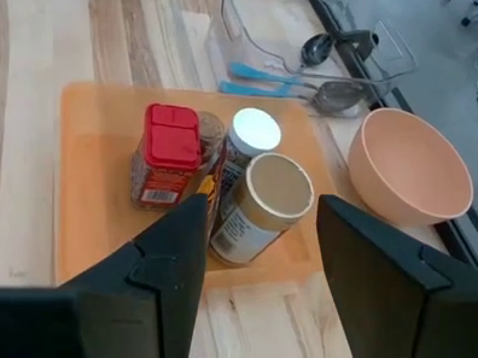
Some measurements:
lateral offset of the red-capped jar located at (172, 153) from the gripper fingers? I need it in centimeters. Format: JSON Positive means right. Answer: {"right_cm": -5.6}
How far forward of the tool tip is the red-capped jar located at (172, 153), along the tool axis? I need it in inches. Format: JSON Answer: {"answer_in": 8.1}
